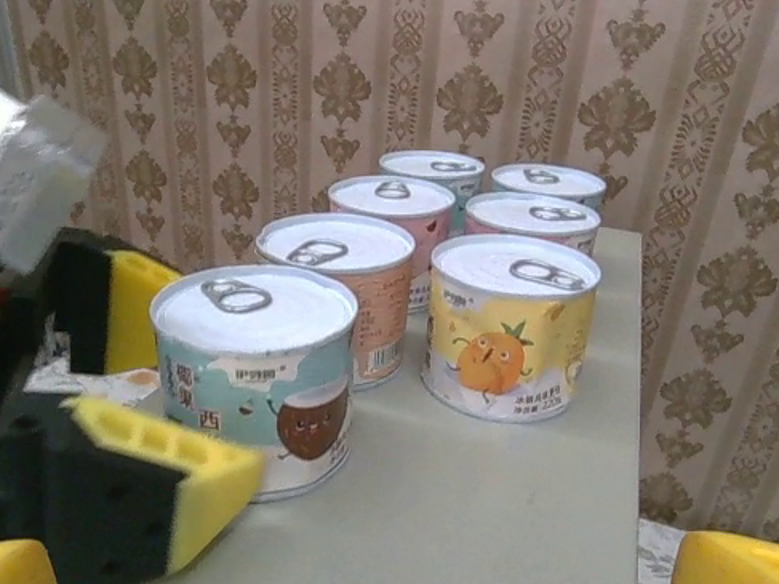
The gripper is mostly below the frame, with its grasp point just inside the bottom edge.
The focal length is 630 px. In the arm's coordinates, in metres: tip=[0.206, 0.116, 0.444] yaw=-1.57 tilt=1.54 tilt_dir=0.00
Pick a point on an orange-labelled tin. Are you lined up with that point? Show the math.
Orange-labelled tin: at (512, 330)
Where the gripper would land if it went straight down: below the picture
Error right in the picture ≈ 0.066 m
Error up in the picture ≈ 0.161 m
Picture right, in the arm's axes = (cos(yaw), sin(yaw)) = (cos(-1.57), sin(-1.57)) = (0.001, -1.000)
Picture up, in the arm's axes = (-sin(yaw), cos(yaw)) = (1.000, 0.001)
Move = error right × picture right + error up × picture up = 0.066 × (0.001, -1.000) + 0.161 × (1.000, 0.001) = (0.161, -0.066) m
Goal = tip + move = (0.206, 0.116) + (0.161, -0.066) = (0.367, 0.050) m
Length of the move = √(0.161² + (-0.066)²) = 0.174 m
Lined up (within 0.02 m)? 0.174 ≥ 0.02, so no
